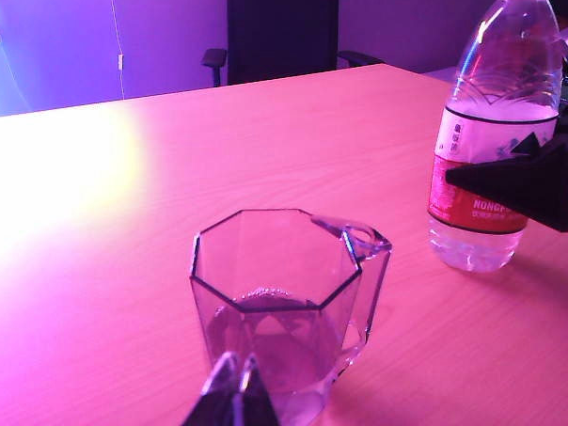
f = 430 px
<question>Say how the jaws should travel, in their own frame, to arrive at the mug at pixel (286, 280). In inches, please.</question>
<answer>0.4 to the right; 3.3 down; 5.2 forward</answer>
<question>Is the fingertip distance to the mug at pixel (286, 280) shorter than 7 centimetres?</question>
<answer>No.</answer>
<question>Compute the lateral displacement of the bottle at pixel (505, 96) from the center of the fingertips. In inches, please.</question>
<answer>6.0 to the right</answer>
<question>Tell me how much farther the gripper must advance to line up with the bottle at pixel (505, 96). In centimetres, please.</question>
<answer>21.7</answer>
